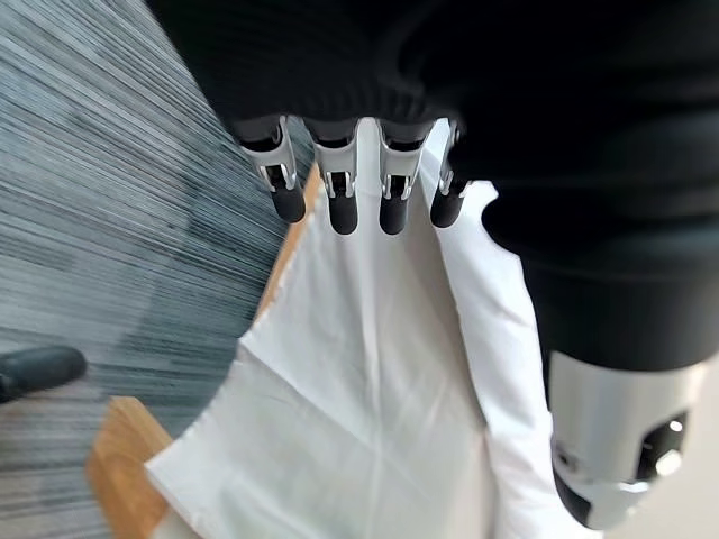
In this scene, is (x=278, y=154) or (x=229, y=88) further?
(x=278, y=154)

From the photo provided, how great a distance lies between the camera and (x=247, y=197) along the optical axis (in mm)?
633

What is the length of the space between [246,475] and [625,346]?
1.282 feet

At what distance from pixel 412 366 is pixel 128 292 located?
0.470 meters

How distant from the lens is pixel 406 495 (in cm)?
31.2

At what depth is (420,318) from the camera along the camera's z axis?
1.067ft

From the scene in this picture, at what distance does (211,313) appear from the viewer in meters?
0.646

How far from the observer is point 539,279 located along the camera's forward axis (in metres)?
0.065

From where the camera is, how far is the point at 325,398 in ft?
1.173

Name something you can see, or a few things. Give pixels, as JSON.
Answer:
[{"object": "hanging sheet", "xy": [371, 393]}]

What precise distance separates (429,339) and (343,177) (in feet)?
0.665

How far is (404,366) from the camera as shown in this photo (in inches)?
12.86

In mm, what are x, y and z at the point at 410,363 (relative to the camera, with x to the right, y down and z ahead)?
(40, 69, 325)

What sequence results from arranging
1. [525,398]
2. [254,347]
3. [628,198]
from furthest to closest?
[254,347] > [525,398] > [628,198]

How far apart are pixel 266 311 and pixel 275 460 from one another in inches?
6.44

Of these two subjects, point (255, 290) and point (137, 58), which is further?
point (255, 290)

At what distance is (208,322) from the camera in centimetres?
64.8

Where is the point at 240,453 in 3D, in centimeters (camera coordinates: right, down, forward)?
(-13.4, 17.4, 37.4)
